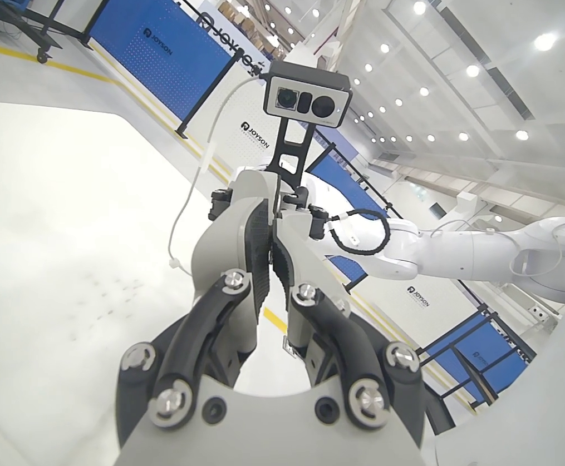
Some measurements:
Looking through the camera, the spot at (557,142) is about 147 in away.
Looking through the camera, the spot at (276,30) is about 239 in away.
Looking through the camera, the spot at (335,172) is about 125 in away.
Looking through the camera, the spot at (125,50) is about 110 in away.
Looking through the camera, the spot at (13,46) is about 66 in away.
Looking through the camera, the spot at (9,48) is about 64 in away.
